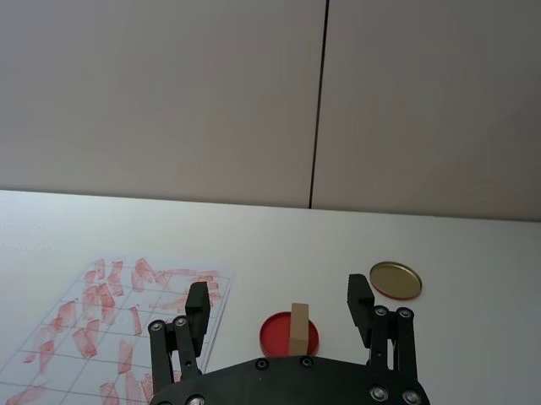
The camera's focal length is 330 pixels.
**the gold round lid broader than 2.2 inches
(Y/N)**
Y

